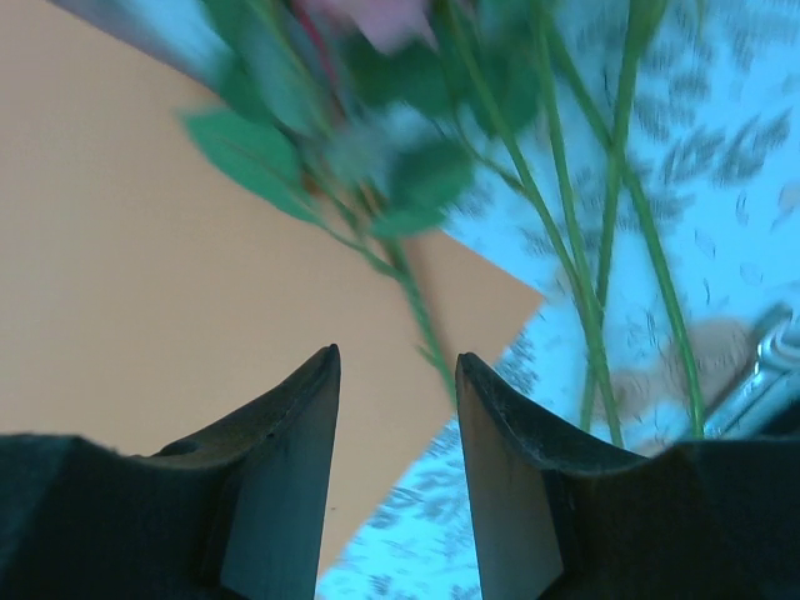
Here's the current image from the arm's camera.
Compared with the fingertips, the green stalk @ column 595, row 344 sits off to the side by 9.0 centimeters to the right.
